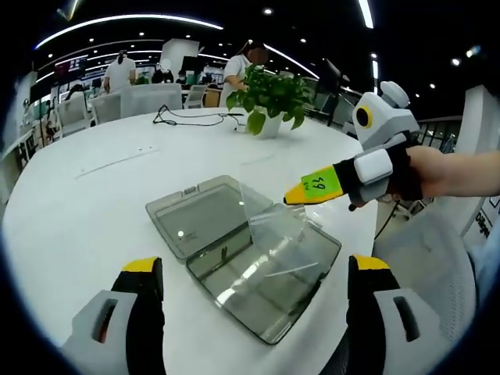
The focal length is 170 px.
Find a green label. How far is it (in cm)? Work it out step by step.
Pixel: (320, 183)
Opposite edges: (317, 171), (324, 195)
Span in the image = sqrt((324 - 317)^2 + (195 - 171)^2) = 25 px
Actual span: about 1.9 cm
Depth = focal length * actual span / span in the image = 170 * 1.9 / 25 = 12.9 cm
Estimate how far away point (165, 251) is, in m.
0.185
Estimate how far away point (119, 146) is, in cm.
39.4
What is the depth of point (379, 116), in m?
0.123
